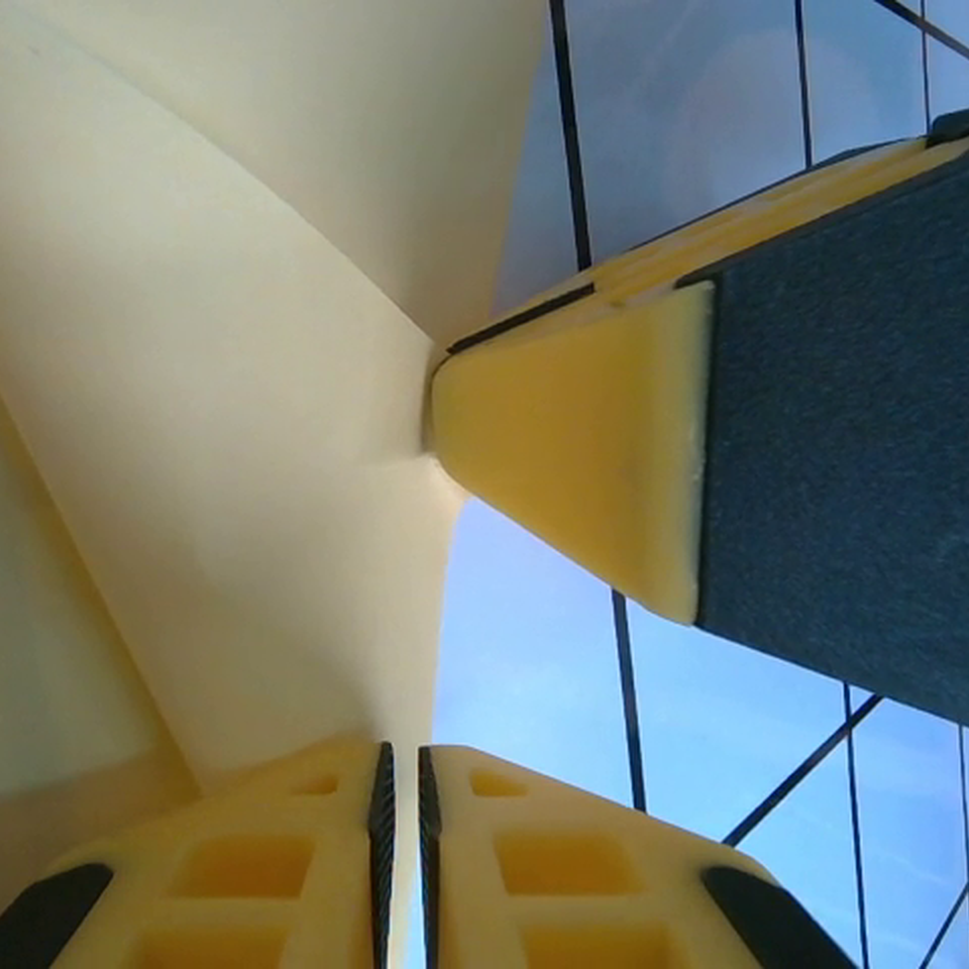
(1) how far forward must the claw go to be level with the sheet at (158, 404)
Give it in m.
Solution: It's 0.011 metres.
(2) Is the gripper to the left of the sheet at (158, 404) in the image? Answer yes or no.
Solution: No
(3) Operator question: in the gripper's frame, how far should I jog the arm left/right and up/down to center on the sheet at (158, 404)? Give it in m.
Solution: Go 0.027 metres left and 0.043 metres up.
